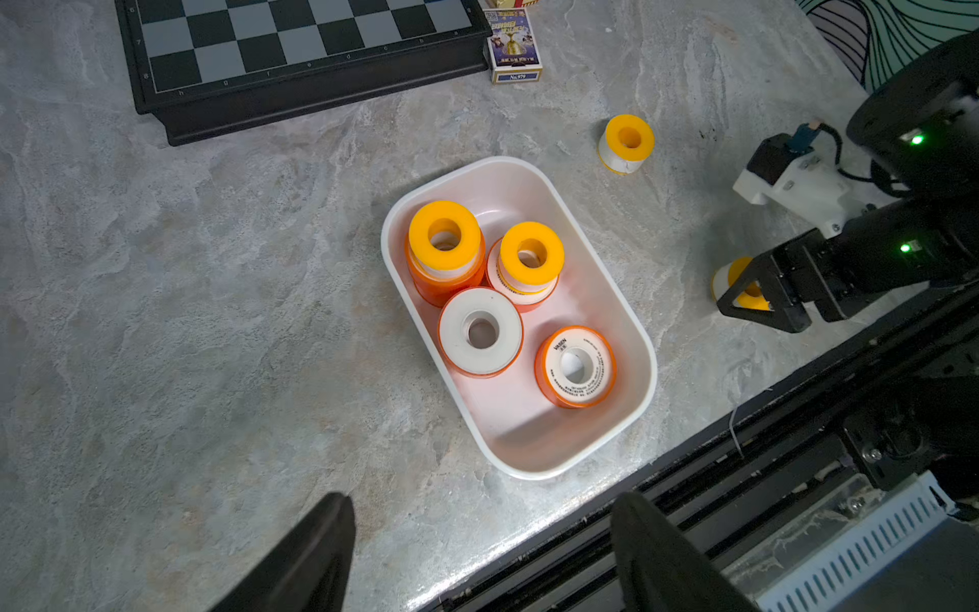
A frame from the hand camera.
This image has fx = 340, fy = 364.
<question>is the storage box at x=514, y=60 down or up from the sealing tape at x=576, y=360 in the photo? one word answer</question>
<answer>up</answer>
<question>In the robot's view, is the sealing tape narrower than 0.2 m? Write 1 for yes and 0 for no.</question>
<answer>1</answer>
